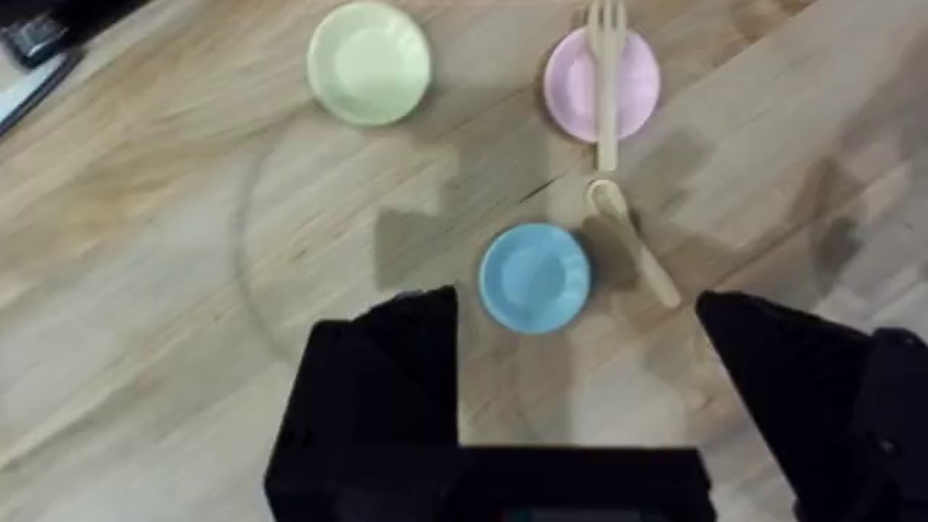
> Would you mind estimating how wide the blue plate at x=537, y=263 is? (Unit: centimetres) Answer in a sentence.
It's about 7.9 cm across.
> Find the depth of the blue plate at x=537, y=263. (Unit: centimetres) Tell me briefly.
Somewhere near 37.8 cm.
